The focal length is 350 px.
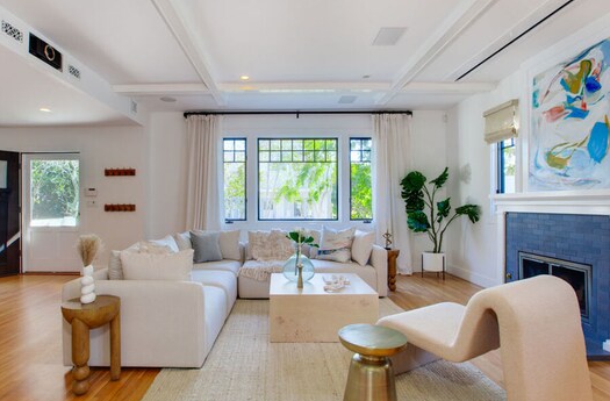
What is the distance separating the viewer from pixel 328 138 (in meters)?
6.11

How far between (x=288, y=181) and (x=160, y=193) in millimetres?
2201

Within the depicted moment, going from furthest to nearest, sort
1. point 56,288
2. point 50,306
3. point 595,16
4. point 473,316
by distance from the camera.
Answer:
point 56,288 → point 50,306 → point 595,16 → point 473,316

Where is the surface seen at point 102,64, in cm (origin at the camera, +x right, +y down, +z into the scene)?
(-231, -155, 396)

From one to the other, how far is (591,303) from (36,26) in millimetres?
5337

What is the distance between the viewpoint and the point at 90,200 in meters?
5.71

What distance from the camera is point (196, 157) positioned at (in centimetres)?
576

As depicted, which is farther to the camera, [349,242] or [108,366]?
[349,242]

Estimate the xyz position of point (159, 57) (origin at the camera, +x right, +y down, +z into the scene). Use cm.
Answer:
(-158, -155, 377)

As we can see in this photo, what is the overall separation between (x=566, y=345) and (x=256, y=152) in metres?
5.00

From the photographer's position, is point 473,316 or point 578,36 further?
point 578,36

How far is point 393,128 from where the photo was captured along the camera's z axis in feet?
19.5

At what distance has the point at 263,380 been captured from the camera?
227cm

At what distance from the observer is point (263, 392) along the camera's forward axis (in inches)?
83.7

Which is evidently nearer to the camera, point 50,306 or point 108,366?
point 108,366

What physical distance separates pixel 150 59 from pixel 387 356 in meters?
3.77

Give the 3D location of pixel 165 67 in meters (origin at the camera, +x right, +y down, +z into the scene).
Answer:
(-1.64, -1.55, 4.09)

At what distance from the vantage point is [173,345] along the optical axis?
7.86ft

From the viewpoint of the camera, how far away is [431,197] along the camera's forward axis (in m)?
5.97

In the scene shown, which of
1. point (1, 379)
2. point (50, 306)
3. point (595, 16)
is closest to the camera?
point (1, 379)

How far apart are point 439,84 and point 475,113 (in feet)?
2.92

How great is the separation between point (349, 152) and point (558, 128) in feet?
10.2

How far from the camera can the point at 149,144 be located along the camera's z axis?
19.2 feet
